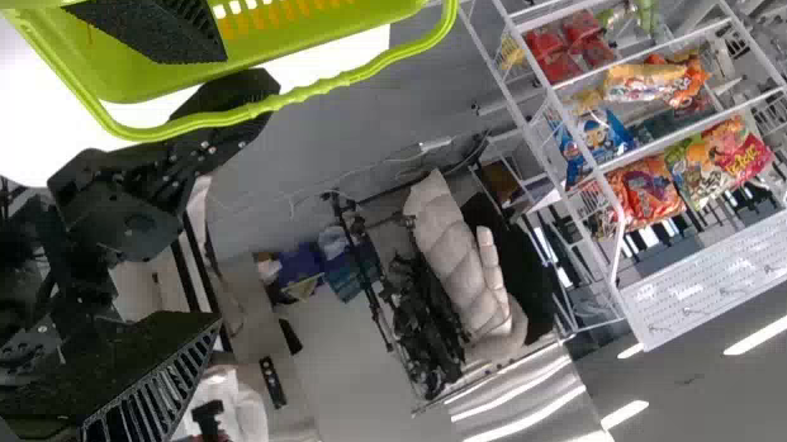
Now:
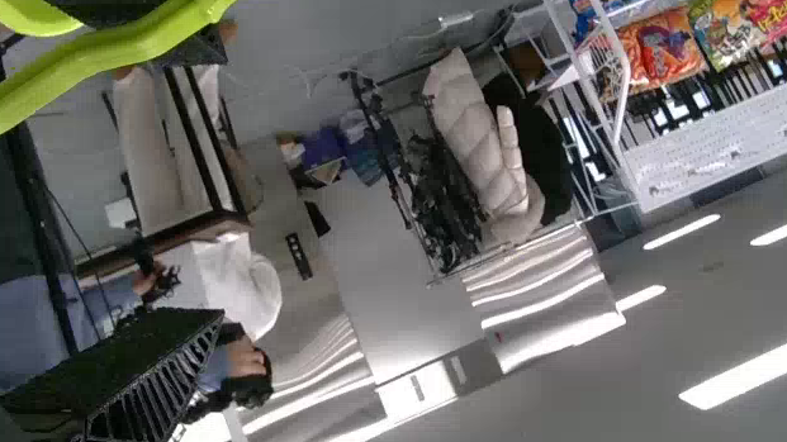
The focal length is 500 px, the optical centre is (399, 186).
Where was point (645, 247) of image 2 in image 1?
[620, 356]
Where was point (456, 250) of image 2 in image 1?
[442, 375]
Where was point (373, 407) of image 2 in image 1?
out of view
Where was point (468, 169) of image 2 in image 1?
[449, 287]
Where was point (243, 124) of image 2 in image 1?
[223, 242]
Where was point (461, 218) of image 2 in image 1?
[445, 340]
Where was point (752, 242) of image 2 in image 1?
[725, 352]
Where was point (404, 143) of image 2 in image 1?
[386, 263]
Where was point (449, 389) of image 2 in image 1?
out of view
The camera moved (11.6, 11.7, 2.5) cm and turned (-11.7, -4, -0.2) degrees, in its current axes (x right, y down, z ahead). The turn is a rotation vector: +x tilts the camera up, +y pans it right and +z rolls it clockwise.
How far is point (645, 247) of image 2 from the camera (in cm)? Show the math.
Same point in image 1: (620, 356)
Lens distortion: small
Corrected for the turn = (620, 356) rotated by (11.7, 4, 0.2) degrees = (651, 253)
Disparity in x = 651 − 645 = 6 px, too small to triangulate
Depth ≈ 740.6 cm
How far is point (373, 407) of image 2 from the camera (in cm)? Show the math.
Same point in image 1: out of view, so can't triangulate
Depth ≈ 371.4 cm
